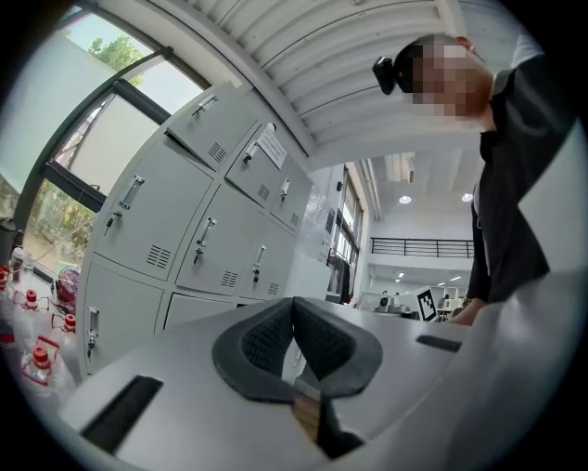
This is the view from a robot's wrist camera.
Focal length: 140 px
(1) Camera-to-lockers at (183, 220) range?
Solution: 41.2 cm
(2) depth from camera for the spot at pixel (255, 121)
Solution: 60.4 cm
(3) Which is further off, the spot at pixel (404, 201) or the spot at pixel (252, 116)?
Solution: the spot at pixel (404, 201)
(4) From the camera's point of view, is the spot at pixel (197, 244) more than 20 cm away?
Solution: yes
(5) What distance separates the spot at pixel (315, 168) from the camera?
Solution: 193.9 cm
